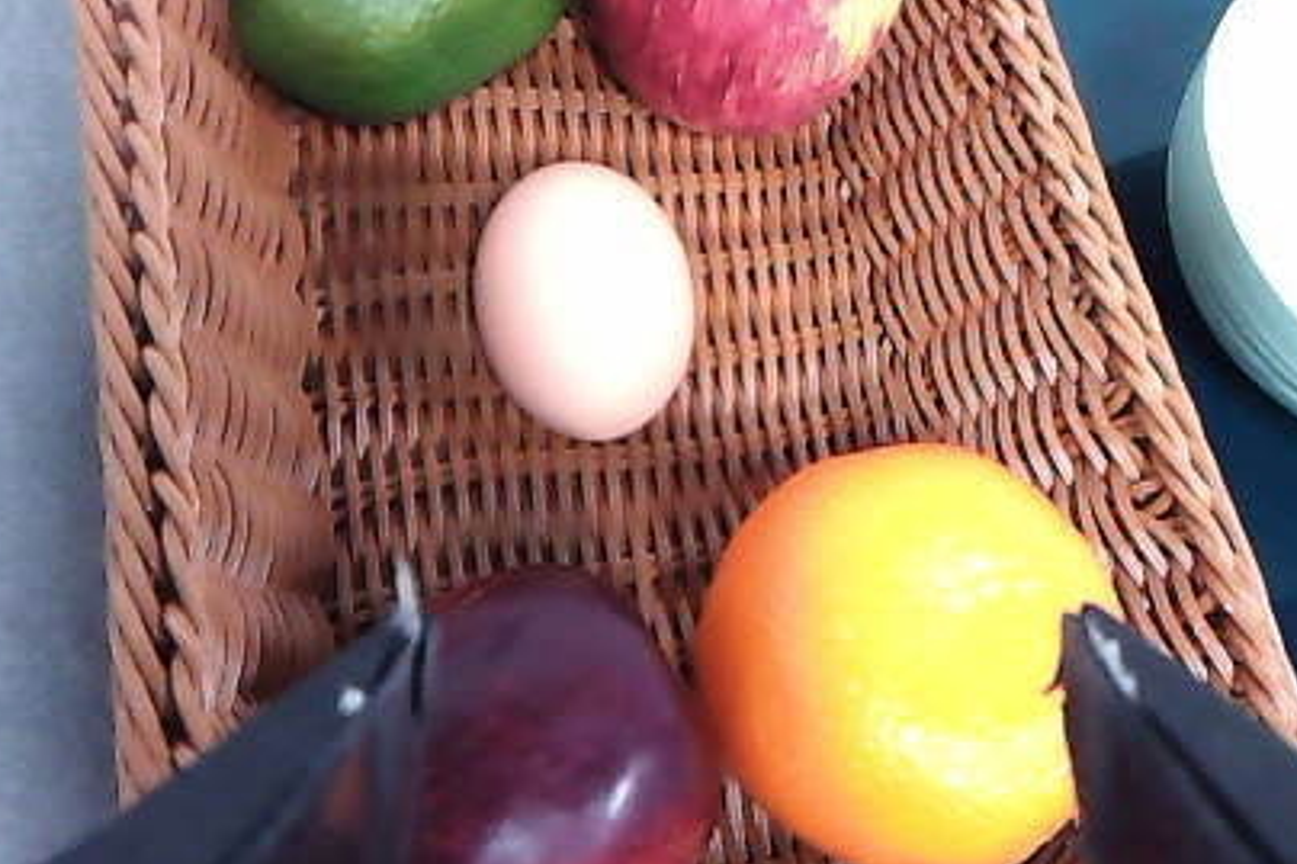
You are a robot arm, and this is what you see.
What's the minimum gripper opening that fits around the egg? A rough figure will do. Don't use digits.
four centimetres
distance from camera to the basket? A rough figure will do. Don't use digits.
twenty-six centimetres
